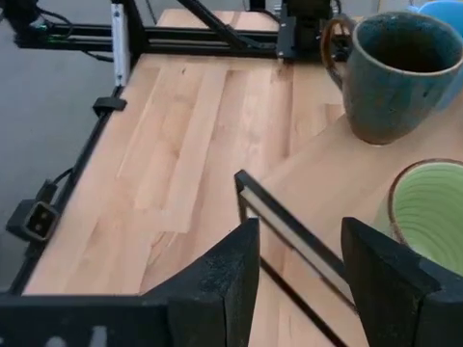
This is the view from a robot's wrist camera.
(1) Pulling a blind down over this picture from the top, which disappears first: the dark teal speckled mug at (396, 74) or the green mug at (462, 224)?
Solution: the dark teal speckled mug
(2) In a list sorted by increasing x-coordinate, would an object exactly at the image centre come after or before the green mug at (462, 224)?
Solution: before
